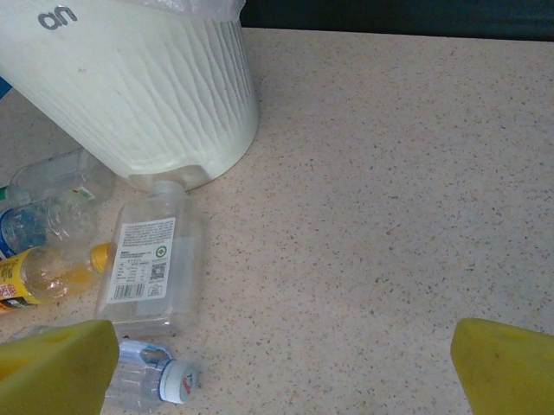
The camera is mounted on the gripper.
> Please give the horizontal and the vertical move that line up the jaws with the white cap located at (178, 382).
Move 8.3 cm to the left and 17.5 cm down.
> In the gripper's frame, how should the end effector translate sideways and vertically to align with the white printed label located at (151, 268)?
The sideways and vertical offset from the gripper's axis to the white printed label located at (151, 268) is 12.3 cm to the left and 12.0 cm down.
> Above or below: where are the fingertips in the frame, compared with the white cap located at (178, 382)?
The fingertips appear above the white cap located at (178, 382) in the frame.
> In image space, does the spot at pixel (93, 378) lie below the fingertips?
Yes.
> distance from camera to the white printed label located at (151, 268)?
Its depth is about 32.2 cm.
